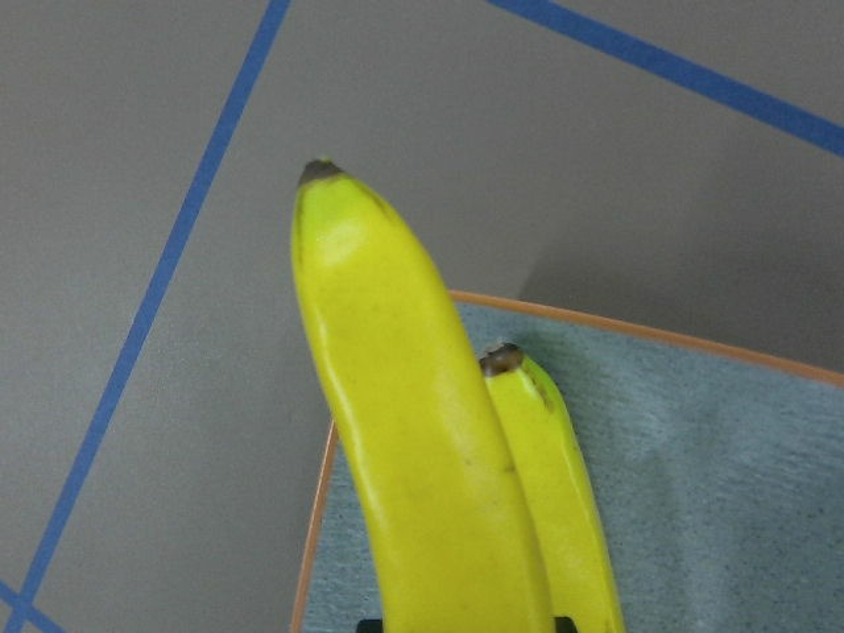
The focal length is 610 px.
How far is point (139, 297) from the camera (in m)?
0.317
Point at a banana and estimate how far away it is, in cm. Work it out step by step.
Position in the image: (446, 514)
Endpoints: (335, 422), (482, 383)
Size in the image = √((482 − 335)² + (422 − 383)²) = 152 px
Real size ≈ 3.3 cm
Depth = focal length × real size / size in the image = 610 × 3.3 / 152 = 13.2 cm
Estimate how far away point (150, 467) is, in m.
0.323
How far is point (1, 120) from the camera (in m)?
0.330
